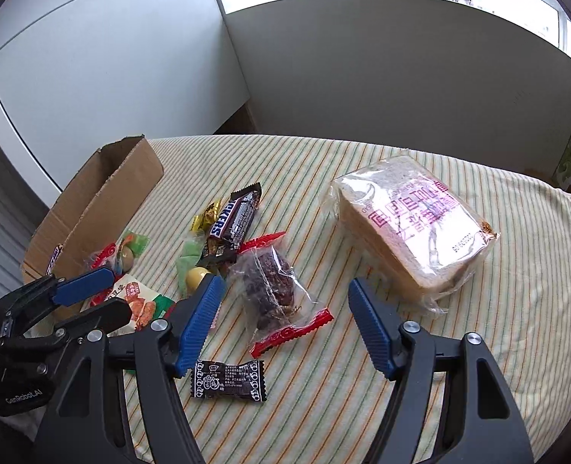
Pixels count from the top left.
1. Give the 3D distance separating pixel (168, 246) and pixel (363, 409).
20 cm
2. Give the 3D distance separating pixel (192, 234) and pixel (238, 359).
12 cm
3. Give the 3D distance separating pixel (432, 85) and pixel (331, 70).
26 cm
4. How far does the camera sit from pixel (168, 246)?
19 cm
5. What's the depth of pixel (238, 359) in this frame?
13 cm
